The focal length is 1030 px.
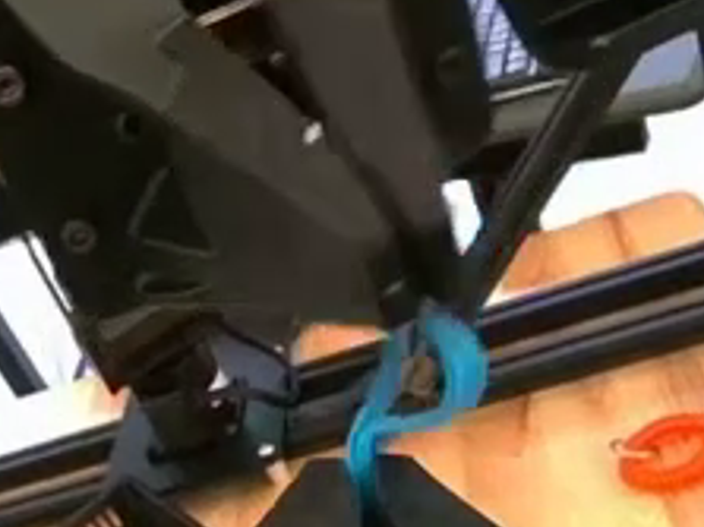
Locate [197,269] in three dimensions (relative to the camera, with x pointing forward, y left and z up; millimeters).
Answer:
(145, 22, -1)

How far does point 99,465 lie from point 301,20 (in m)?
0.632

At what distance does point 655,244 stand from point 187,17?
0.615 metres

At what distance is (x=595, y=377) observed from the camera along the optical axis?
2.020 ft

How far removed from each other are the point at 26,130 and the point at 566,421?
1.611ft

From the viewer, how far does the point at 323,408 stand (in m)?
0.647

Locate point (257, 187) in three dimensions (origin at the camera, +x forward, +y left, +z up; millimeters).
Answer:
(116, 11, 8)

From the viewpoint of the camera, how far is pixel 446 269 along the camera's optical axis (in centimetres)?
11.1

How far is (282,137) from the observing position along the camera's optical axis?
117 mm

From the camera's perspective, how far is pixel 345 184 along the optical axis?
0.113 meters

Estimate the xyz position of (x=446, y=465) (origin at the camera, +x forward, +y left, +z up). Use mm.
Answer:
(591, -53, -117)

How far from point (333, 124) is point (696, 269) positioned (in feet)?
1.844

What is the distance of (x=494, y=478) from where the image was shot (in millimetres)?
570

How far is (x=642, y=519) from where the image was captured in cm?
51.0

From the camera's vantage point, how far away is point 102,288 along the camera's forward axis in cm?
15.5

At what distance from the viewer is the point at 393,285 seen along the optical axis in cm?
11.0
